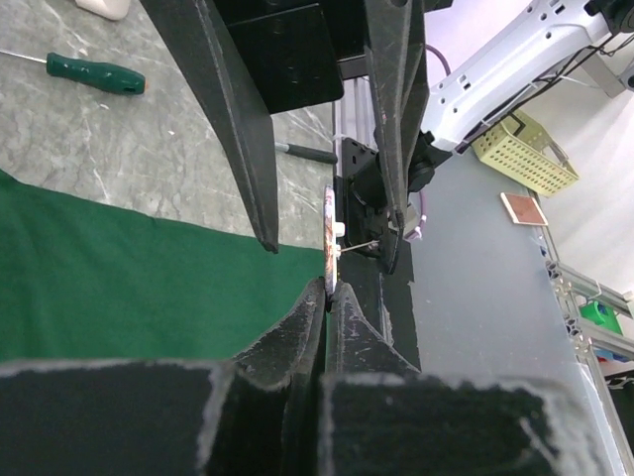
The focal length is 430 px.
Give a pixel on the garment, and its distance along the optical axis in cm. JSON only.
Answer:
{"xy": [80, 268], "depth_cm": 36.0}

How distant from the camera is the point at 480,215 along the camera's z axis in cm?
77.7

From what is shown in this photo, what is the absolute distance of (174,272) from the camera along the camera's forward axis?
0.402 m

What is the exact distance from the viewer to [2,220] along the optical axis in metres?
0.339

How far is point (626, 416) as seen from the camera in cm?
83.5

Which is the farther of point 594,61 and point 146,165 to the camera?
point 594,61

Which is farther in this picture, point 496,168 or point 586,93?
point 586,93

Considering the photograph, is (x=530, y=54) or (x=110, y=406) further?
(x=530, y=54)

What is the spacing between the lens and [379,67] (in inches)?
5.59

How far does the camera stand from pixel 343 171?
23.99 inches

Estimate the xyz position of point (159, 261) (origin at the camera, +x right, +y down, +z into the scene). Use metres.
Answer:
(-0.142, 0.021, 0.400)

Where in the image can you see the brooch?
(330,233)

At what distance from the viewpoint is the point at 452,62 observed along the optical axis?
74.5cm

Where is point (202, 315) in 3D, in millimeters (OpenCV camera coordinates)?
(-102, 70, 394)

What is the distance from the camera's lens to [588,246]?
4.968 feet

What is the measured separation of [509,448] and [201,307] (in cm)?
38.9

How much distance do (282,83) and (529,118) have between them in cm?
100.2

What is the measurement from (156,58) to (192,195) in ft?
0.653

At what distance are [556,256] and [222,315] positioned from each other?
76.3cm
